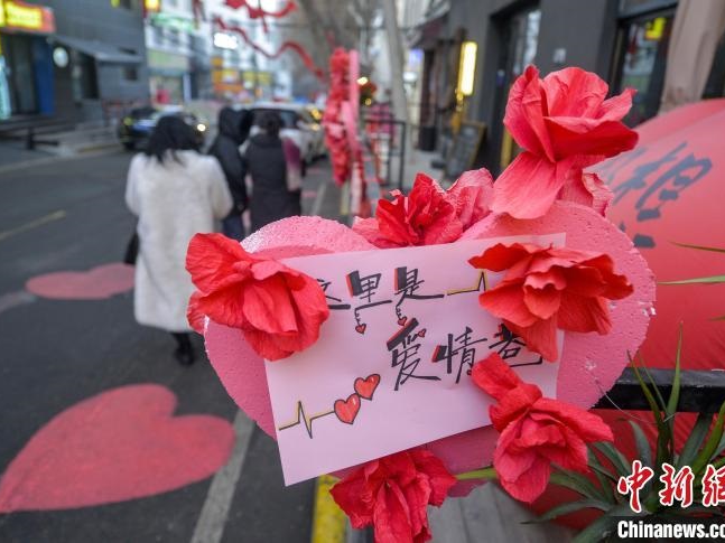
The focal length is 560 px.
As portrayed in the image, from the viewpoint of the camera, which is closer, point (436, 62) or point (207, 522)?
point (207, 522)

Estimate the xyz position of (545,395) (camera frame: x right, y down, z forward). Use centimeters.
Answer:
(39, 26, 118)

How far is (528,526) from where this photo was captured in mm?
2019

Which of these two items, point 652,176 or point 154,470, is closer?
point 652,176

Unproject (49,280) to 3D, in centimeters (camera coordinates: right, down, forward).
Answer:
(-331, 9, 598)

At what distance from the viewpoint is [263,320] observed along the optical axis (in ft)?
3.00

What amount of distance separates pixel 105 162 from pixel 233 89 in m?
25.1

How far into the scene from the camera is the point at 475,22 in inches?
431

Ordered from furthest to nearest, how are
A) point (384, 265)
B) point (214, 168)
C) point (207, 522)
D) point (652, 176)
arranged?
1. point (214, 168)
2. point (207, 522)
3. point (652, 176)
4. point (384, 265)

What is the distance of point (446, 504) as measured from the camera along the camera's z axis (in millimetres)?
2157

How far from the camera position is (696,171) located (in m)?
2.07

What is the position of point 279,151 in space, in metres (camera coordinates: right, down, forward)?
(-0.76, -1.10, 5.17)

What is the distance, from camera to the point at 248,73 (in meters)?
48.6

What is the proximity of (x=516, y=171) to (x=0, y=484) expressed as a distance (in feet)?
10.3

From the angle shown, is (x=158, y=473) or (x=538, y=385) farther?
(x=158, y=473)

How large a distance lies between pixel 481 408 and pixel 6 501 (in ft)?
9.04

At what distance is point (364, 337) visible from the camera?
1.08m

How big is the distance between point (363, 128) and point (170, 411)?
42.5 ft

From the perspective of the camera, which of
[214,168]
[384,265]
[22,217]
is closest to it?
[384,265]

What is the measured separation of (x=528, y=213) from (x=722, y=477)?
79 centimetres

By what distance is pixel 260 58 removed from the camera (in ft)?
186

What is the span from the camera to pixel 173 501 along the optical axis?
113 inches

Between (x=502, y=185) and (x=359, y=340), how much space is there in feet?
1.34
